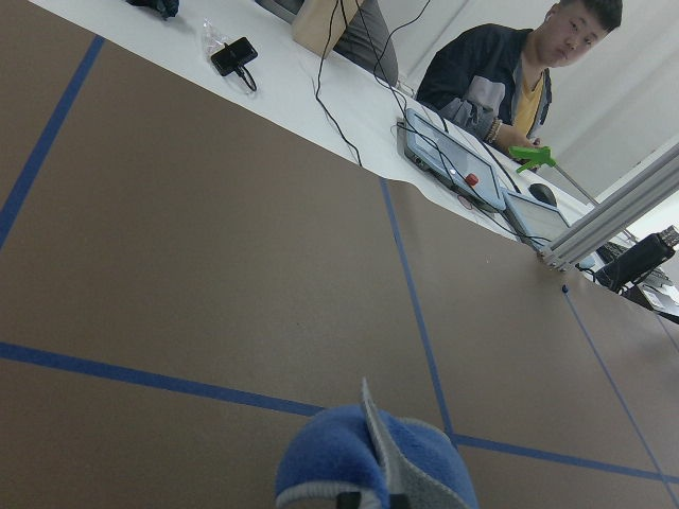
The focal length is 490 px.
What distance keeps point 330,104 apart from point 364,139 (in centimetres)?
10.6

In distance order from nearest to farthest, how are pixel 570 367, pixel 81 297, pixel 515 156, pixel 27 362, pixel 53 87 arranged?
pixel 27 362 → pixel 81 297 → pixel 53 87 → pixel 570 367 → pixel 515 156

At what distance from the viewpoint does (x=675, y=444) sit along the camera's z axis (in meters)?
0.747

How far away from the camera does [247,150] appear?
1.900ft

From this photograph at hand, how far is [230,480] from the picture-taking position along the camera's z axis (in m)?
0.324

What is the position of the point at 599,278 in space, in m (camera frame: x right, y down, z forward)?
(0.715, 0.058, 1.358)

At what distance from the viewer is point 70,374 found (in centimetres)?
30.7

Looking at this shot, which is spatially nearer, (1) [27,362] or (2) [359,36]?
(1) [27,362]

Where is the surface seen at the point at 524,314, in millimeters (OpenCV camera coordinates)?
(272, 84, 729)

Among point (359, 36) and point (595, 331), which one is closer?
point (595, 331)

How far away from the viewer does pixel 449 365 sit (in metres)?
0.542

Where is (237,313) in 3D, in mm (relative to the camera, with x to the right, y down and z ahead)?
(-87, 47, 415)

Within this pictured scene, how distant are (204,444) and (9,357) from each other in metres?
0.130

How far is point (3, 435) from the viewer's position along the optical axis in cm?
26.7

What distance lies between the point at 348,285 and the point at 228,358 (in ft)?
0.589

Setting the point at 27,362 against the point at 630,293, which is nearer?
the point at 27,362

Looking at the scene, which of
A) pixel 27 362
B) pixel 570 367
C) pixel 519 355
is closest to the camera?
pixel 27 362

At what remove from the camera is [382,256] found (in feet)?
1.979

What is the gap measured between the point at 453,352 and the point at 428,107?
1.028 meters

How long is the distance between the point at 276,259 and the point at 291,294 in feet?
0.137

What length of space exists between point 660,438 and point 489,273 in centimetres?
35.3

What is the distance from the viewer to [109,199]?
41.2 cm

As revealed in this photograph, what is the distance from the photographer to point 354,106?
113.7cm
